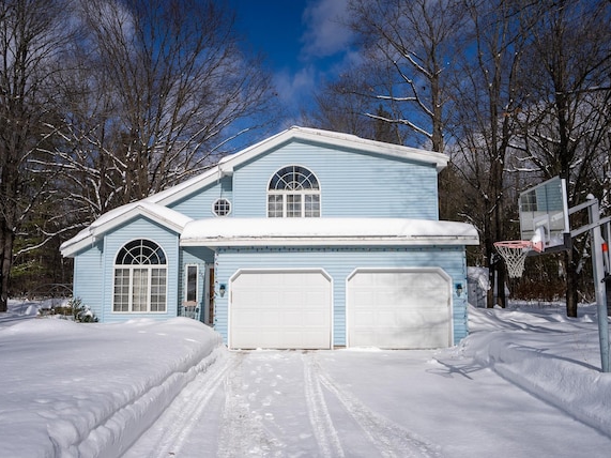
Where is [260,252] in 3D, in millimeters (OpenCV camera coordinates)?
(-1147, 586, 11590)

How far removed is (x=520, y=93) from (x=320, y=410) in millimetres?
16904

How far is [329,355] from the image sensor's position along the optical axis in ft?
33.9

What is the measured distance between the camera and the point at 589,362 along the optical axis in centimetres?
631

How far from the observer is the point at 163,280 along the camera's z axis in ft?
45.0

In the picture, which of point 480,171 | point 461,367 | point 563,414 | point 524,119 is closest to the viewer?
point 563,414

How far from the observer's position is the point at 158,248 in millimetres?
13789

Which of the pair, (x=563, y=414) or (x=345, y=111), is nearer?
(x=563, y=414)

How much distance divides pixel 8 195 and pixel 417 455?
20.2 metres

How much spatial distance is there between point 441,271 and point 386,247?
4.84 ft

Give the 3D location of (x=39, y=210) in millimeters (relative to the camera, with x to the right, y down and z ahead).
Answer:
(-13832, -974, 23544)

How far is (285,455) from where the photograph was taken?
14.2ft

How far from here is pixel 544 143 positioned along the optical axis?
17689mm

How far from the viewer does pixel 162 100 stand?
20913mm

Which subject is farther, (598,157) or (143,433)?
(598,157)

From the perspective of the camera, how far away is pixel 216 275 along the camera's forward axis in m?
11.5

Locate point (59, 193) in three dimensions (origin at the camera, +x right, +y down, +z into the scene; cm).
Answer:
(-1251, -182, 2306)

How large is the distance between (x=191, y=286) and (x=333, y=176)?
5624 mm

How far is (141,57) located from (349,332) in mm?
16425

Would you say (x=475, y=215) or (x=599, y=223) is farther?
(x=475, y=215)

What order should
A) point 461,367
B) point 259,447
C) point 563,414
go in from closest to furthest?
point 259,447, point 563,414, point 461,367

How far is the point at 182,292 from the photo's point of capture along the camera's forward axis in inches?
548

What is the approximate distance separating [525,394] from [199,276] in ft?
33.2
